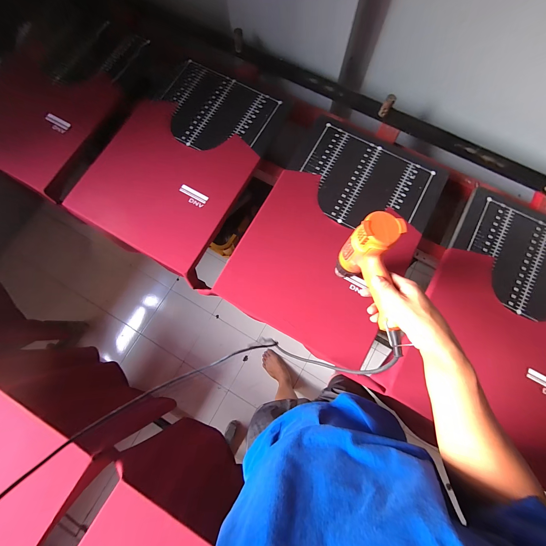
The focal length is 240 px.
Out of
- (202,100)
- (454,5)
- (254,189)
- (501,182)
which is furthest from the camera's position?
(254,189)

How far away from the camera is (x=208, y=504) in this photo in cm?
58.6

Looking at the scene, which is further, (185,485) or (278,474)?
(185,485)

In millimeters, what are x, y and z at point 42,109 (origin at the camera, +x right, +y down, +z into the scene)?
(-688, -488, 712)

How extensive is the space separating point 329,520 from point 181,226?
2.056 feet

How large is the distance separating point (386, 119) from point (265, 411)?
0.941m

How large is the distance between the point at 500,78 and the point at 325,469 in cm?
96.1

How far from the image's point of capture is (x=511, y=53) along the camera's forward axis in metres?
0.555

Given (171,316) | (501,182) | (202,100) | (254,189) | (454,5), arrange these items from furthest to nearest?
(171,316), (254,189), (501,182), (202,100), (454,5)

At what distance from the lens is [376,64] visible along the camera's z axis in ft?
2.288

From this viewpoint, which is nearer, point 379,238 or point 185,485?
point 379,238

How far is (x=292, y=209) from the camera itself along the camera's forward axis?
0.652m

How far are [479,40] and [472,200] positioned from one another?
36.6 centimetres

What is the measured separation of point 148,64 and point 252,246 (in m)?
0.642

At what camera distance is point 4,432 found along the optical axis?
60.0 cm

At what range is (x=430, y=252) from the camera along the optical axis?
2.268ft

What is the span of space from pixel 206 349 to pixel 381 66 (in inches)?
59.10

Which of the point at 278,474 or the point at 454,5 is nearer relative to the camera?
the point at 278,474

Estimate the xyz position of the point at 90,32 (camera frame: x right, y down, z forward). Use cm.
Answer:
(-59.1, -77.9, 77.4)

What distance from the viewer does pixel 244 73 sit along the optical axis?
80.6cm

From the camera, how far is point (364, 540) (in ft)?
0.706

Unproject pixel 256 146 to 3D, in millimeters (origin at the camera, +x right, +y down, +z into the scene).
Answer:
(-48, -365, 689)

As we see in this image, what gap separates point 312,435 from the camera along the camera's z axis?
1.299 feet
